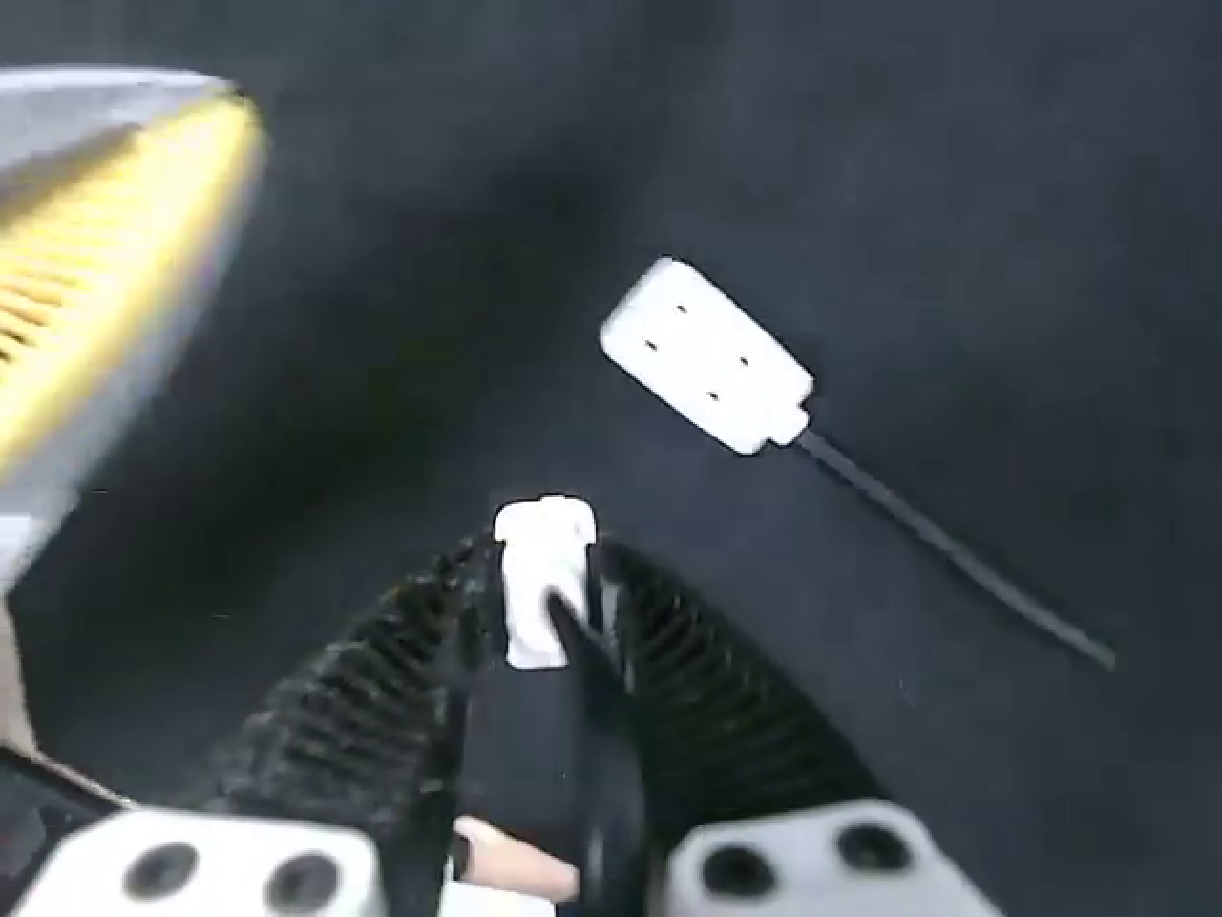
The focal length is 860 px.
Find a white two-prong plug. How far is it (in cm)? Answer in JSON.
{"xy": [547, 551], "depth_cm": 12.9}
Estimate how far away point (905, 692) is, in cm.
26.4
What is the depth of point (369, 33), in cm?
22.1
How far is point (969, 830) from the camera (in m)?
0.274
